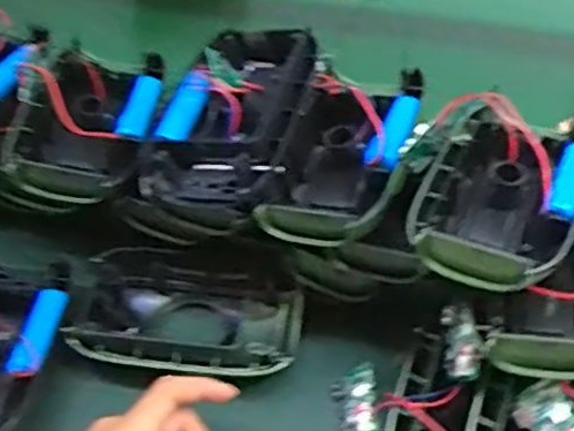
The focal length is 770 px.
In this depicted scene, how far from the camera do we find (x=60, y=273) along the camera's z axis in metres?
0.58

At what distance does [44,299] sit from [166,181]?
0.12 metres

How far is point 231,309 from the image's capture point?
59.0 centimetres

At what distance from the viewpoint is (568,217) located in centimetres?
46.2

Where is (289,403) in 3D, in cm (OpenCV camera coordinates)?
(0.2, 13.5, 54.9)

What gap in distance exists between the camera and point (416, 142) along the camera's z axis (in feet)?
1.65

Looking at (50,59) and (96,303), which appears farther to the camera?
(50,59)

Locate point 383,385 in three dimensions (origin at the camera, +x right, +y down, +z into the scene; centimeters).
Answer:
(6.5, 11.5, 51.6)

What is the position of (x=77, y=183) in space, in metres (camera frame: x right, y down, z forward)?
(-0.154, -0.023, 0.575)

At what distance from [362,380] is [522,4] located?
859 millimetres

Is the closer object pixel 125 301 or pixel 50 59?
pixel 125 301

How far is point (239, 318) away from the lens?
563 mm

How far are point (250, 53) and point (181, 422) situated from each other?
271 mm

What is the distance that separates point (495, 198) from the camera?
501 mm

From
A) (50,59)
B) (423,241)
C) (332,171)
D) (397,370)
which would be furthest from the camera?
(50,59)

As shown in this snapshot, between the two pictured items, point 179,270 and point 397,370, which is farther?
point 179,270

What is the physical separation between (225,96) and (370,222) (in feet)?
0.45

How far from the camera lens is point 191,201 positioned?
0.54 m

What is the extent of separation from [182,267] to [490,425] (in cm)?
26.5

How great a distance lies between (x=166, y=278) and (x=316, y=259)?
0.425 ft

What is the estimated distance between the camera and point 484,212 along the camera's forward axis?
50.4 cm

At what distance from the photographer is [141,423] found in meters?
0.46

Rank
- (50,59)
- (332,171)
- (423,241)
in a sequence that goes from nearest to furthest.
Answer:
(423,241) < (332,171) < (50,59)
